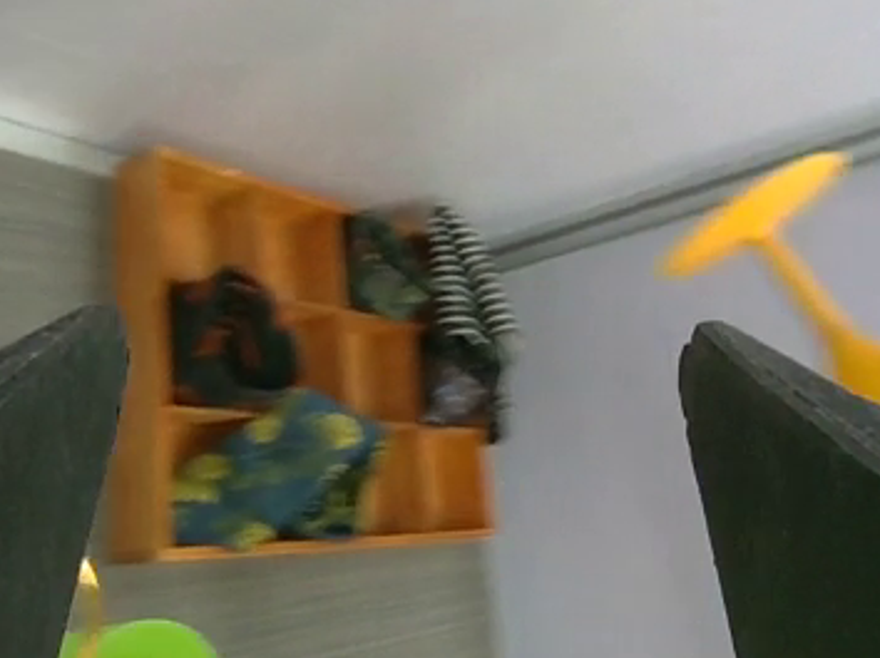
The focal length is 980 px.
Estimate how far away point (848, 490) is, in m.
0.093
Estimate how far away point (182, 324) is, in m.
0.601
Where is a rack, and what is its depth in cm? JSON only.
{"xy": [197, 217], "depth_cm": 70.9}
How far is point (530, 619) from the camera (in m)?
0.900
